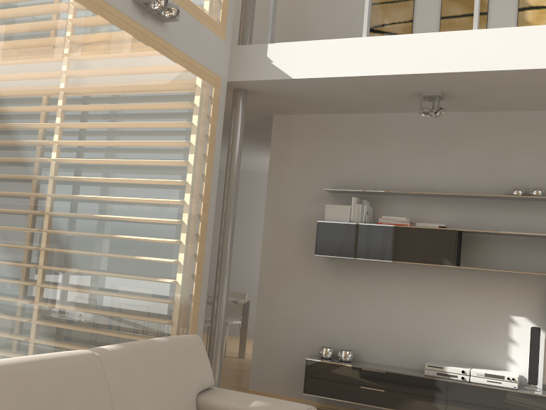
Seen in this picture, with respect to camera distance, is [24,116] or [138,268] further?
[138,268]

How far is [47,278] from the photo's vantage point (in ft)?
10.9

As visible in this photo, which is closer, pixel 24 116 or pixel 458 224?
pixel 24 116

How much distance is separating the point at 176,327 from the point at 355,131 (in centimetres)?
249

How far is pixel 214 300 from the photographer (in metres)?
5.15

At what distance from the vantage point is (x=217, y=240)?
34.5ft

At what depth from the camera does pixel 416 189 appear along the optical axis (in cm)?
552

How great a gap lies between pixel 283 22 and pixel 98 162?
126 inches

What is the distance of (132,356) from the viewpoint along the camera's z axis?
269 centimetres

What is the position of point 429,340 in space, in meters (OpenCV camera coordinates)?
(1.33, 1.15, 5.32)

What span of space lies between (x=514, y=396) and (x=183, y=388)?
2.94 m

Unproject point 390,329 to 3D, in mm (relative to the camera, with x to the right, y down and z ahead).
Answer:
(1025, 1087, 5459)

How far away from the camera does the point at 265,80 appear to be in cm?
500

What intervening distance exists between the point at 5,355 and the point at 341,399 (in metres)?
3.02

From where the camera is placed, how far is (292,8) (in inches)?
244

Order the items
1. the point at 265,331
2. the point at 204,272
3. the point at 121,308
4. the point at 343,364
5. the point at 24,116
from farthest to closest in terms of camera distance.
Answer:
the point at 265,331 → the point at 343,364 → the point at 204,272 → the point at 121,308 → the point at 24,116

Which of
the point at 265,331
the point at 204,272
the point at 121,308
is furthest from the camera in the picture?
the point at 265,331

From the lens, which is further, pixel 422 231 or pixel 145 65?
pixel 422 231

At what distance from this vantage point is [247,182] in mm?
10422

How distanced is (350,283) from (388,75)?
6.44 ft

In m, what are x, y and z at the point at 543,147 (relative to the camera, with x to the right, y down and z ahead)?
(2.22, -0.47, 5.16)

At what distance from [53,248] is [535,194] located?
366 centimetres

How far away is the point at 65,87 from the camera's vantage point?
11.2 feet
